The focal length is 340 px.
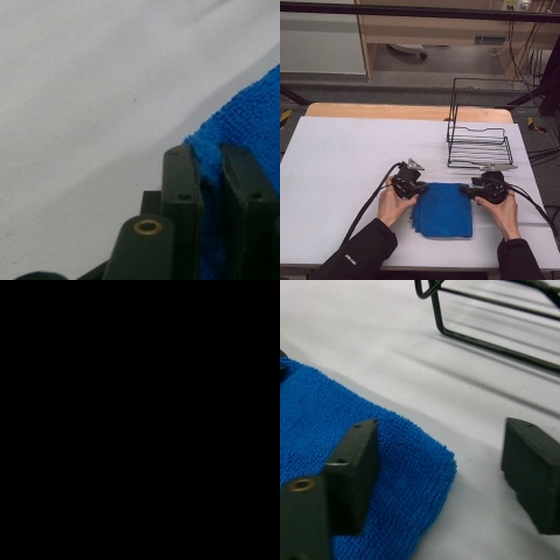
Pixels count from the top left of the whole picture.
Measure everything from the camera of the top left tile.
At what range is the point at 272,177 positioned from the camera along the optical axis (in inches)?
3.71

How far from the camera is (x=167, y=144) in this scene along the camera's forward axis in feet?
0.40

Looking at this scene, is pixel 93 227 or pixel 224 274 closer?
pixel 224 274

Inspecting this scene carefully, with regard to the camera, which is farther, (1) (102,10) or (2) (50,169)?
(1) (102,10)

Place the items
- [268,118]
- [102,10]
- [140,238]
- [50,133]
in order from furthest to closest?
[102,10], [50,133], [268,118], [140,238]

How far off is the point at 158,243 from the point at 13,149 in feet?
0.24

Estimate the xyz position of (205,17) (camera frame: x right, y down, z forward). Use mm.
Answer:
(30, -55, 152)

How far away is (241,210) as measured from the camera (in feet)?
0.23

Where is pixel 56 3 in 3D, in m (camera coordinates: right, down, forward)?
(-0.034, -0.057, 0.148)

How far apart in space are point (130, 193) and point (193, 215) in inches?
1.70

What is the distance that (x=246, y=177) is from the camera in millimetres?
78

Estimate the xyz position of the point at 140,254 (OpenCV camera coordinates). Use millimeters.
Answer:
(0, 20, 60)

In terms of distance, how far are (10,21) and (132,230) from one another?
11.1 centimetres

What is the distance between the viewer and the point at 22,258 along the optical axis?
10.1cm

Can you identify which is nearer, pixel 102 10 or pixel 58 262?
pixel 58 262

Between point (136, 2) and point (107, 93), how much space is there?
0.164ft

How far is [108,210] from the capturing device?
0.358 ft

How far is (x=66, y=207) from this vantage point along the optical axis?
109 mm

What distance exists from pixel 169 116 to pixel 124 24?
0.156ft

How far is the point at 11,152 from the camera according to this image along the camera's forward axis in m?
0.12

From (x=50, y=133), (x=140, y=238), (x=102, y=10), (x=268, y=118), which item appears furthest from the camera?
(x=102, y=10)

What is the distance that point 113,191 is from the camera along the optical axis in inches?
4.42

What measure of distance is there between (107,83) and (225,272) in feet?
0.27
